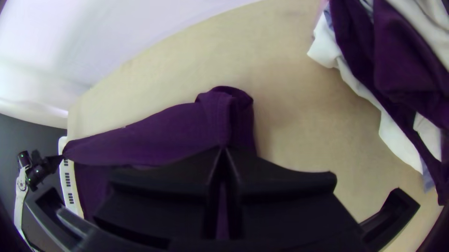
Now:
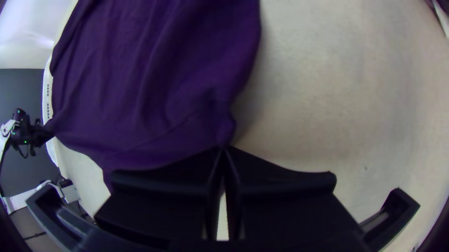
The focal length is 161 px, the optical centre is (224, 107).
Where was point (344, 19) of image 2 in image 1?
out of view
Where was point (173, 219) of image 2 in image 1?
on the gripper
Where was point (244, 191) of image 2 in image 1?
on the gripper
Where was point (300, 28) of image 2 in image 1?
out of view
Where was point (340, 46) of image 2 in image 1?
out of view
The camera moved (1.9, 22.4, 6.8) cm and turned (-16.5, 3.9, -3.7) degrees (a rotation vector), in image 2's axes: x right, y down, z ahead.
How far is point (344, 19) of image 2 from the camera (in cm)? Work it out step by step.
Match in image 1: out of view, so can't triangulate
Depth ≈ 8.0 cm
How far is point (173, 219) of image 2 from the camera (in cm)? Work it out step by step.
Match in image 1: it moves with the camera, so can't triangulate
Depth ≈ 3.0 cm
